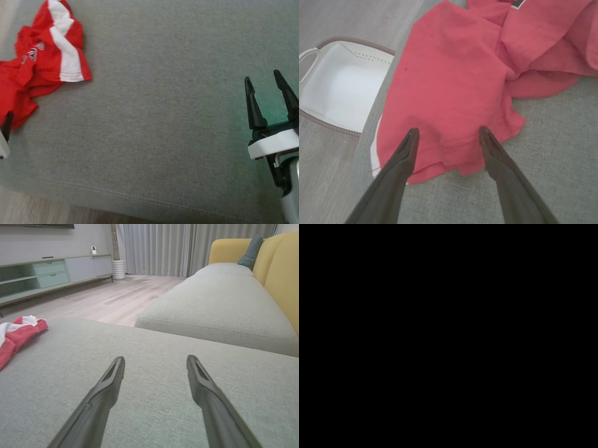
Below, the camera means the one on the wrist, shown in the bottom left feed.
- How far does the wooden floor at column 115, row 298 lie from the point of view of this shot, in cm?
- 212 cm, roughly.
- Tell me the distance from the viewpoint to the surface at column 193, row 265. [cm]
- Approximately 344 cm.
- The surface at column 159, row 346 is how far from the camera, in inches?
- It's 13 in away.
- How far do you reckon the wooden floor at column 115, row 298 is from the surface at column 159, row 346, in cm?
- Close to 194 cm.
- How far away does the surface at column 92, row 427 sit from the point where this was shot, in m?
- Around 0.06 m.
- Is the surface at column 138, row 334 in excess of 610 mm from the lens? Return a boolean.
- False
